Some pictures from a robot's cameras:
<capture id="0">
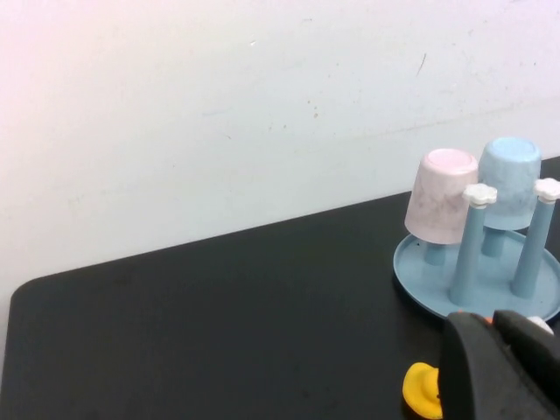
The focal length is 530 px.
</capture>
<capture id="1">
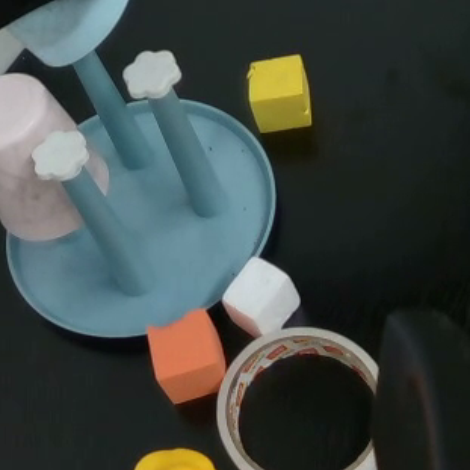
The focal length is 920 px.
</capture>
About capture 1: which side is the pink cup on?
left
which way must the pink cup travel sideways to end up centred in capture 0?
left
